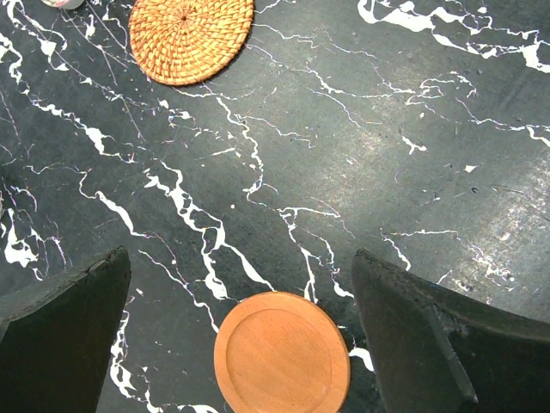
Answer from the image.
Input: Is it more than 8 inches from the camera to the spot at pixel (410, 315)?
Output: No.
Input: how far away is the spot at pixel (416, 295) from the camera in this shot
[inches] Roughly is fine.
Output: 4 inches.
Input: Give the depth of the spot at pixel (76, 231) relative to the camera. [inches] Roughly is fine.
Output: 12 inches.
